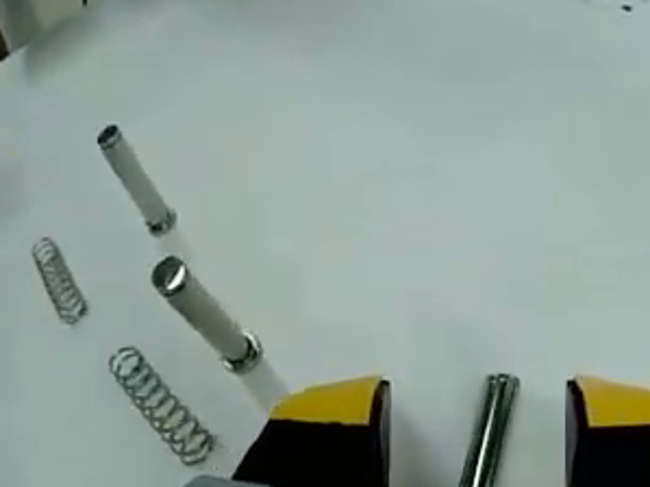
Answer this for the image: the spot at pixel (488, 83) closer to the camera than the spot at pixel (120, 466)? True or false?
false
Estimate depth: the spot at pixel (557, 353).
14.6 centimetres
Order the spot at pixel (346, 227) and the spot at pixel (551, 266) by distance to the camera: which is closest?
the spot at pixel (551, 266)
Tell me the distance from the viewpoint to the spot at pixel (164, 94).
29.7 centimetres
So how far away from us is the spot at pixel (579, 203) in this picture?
17.9 centimetres
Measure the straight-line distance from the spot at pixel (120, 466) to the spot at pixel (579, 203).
22.4 centimetres
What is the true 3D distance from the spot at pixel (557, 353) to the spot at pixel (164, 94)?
28.3 centimetres
